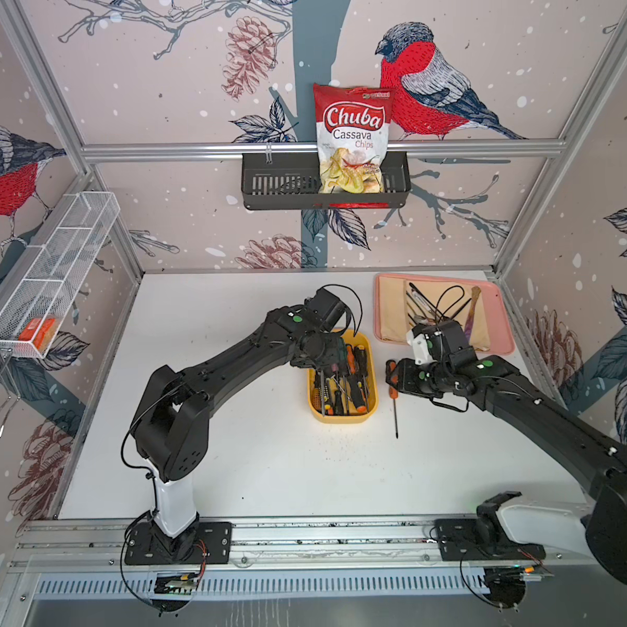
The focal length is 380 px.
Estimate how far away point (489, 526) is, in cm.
65.8
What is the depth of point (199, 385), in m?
0.49
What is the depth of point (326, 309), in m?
0.68
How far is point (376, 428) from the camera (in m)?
0.90
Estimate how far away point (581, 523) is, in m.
0.48
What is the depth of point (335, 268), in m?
1.27
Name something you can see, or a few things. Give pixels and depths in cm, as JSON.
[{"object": "wooden handled knife", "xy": [476, 290], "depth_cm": 116.7}]
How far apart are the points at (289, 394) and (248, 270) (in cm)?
48.2
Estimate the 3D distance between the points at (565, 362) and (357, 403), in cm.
56.8
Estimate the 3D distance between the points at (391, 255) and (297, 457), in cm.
70.4
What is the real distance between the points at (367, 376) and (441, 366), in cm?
28.0
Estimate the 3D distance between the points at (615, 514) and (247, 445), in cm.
66.1
